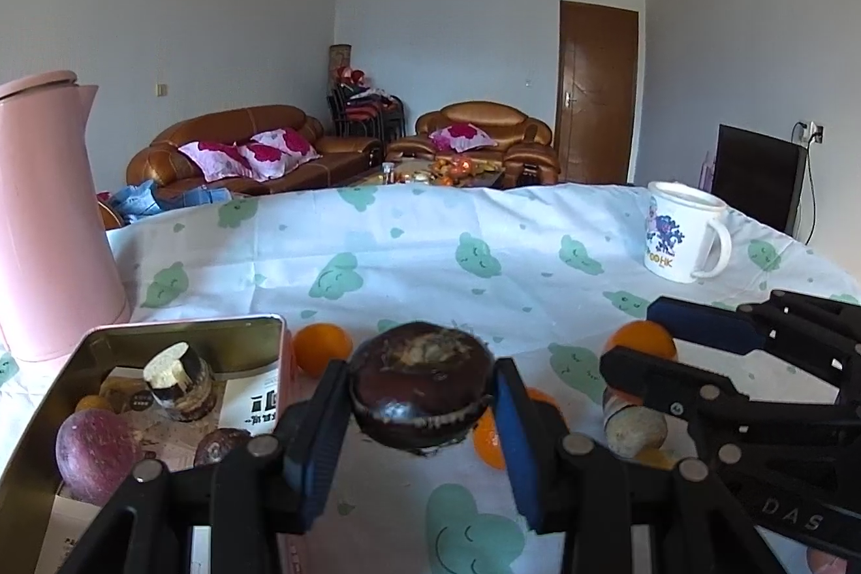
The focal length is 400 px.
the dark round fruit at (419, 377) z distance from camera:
10.2 cm
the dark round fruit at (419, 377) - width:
3.8 cm
